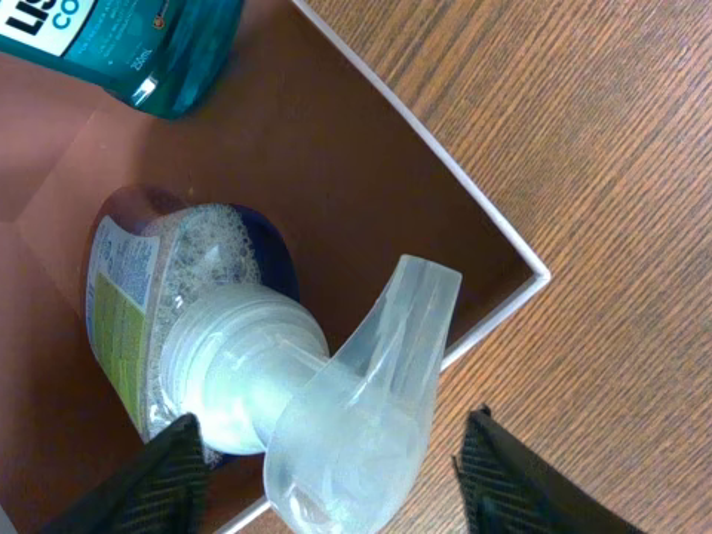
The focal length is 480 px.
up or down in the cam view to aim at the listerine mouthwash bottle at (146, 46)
Go up to aim at the listerine mouthwash bottle at (146, 46).
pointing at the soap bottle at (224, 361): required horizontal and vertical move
Move the gripper 2.5 cm to the left and 0.5 cm up.
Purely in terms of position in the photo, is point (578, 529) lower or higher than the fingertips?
Point (578, 529) is lower in the photo.
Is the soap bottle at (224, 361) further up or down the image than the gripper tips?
The soap bottle at (224, 361) is further up in the image.
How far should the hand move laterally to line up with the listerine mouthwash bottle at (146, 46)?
6.9 cm to the left, approximately.
